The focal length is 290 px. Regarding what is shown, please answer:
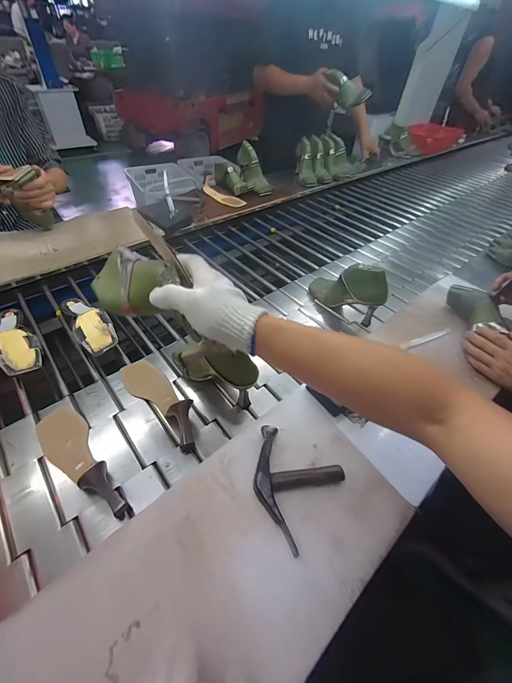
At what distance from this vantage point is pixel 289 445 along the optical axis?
487mm

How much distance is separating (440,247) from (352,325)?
24.65 inches

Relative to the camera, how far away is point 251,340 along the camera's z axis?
0.350 meters

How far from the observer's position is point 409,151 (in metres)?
1.893

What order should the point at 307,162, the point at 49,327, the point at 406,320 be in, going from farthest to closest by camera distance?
the point at 307,162, the point at 49,327, the point at 406,320

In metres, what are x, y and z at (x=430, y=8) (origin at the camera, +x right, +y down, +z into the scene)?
(0.956, -1.831, 1.623)

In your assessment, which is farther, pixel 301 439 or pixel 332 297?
pixel 332 297

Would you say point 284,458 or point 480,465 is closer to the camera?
point 480,465

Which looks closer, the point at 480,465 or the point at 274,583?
the point at 480,465

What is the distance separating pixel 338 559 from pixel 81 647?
11.90 inches

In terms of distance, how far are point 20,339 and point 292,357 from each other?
0.573 meters

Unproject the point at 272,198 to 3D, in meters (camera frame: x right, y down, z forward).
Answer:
(0.066, -0.602, 1.236)

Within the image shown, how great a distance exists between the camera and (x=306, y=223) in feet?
3.938

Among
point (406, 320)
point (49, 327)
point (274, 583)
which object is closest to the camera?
point (274, 583)

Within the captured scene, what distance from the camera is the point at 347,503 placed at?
1.391ft

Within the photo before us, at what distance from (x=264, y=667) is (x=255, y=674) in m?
0.012

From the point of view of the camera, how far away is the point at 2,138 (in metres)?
0.909

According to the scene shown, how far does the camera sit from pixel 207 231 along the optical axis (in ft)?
3.534

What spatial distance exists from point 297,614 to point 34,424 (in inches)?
20.51

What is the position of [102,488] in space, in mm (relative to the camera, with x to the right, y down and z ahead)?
(-230, 218, 436)

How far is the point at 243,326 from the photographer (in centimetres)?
34.3

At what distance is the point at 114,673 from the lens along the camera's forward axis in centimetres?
30.3

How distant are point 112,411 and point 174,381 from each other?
129 millimetres
